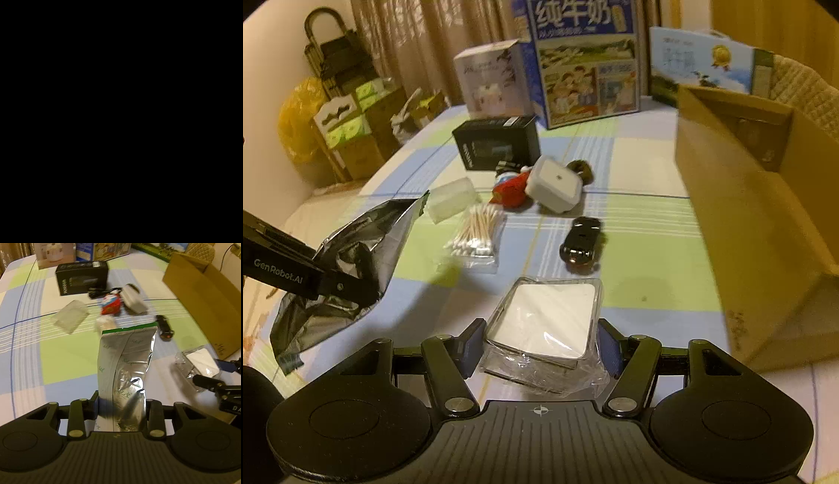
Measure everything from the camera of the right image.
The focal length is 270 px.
which of the cotton swabs at (475, 237) and the boxes at (585, 63) does the camera see from farther away
a. the cotton swabs
b. the boxes
Answer: b.
Is distance camera to the carton at (764, 230) smaller than 30 centimeters?
a. Yes
b. No
Answer: a.
is the toy car at (580, 240) behind the spot at pixel (615, 33) depth-wise
a. No
b. Yes
Answer: a.
What's the depth to the spot at pixel (743, 386)?
a. 1.3 centimeters
b. 0.7 centimeters
c. 2.7 centimeters
d. 5.4 centimeters
Answer: d.
Quick one: depth of the spot at pixel (356, 61)?
a. 429.9 centimeters
b. 231.5 centimeters
c. 124.7 centimeters
Answer: c.
Calculate the distance from the worktop at (645, 257) to the toy car at (580, 240).
a. 13.4 centimeters
b. 7.0 centimeters
c. 1.9 centimeters
d. 3.7 centimeters
Answer: b.
